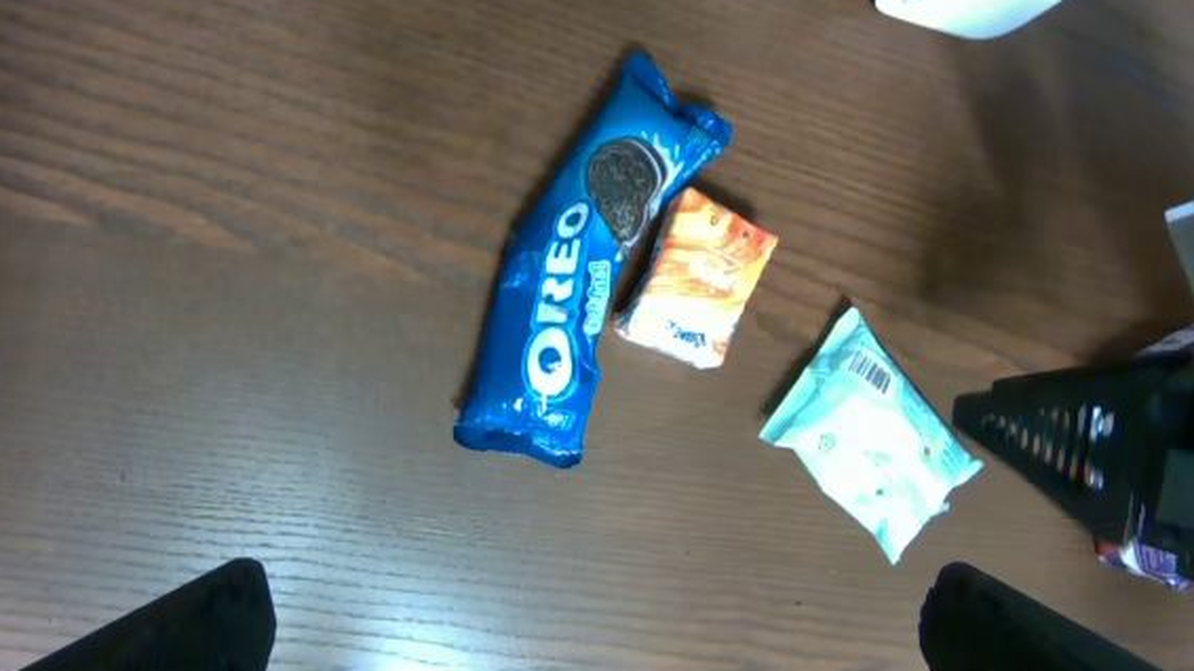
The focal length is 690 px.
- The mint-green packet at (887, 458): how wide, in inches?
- 3.2 inches
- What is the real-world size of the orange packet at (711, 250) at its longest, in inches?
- 2.8 inches
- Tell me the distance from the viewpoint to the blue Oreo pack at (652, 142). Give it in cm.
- 30.5 centimetres
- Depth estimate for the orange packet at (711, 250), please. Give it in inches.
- 12.4 inches
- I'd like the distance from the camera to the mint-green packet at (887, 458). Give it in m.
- 0.388 metres
